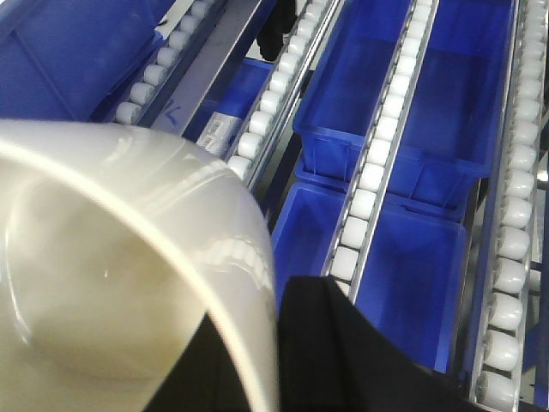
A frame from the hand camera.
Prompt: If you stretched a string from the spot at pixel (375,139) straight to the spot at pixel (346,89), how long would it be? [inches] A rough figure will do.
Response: ~24 inches

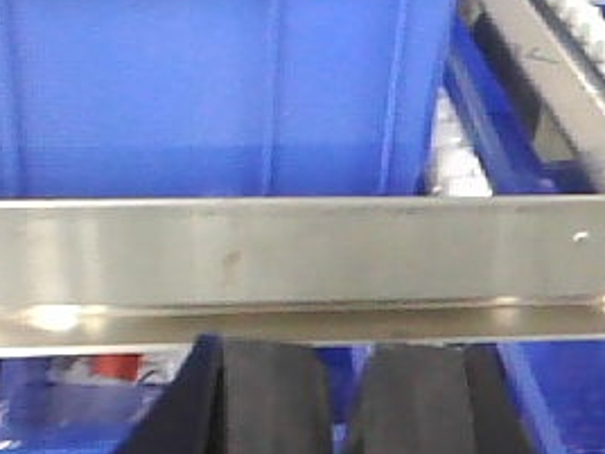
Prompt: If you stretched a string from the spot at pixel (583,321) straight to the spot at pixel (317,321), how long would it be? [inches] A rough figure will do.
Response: ~6 inches

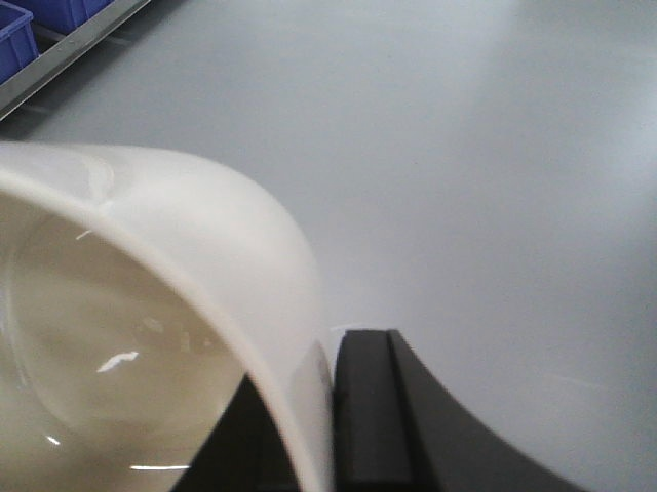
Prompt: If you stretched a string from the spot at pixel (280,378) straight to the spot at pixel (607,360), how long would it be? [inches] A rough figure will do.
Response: ~52 inches

